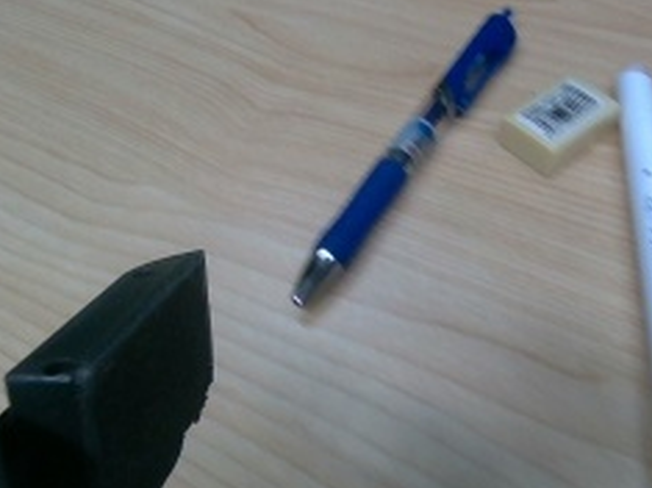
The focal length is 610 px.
Prompt: What's the physical length of the small eraser in centimetres?
Response: Approximately 3.4 cm.

Prompt: the small eraser or the blue pen nearer to camera
Response: The small eraser.

Prompt: The small eraser width in centimetres?
Response: Approximately 2.1 cm.

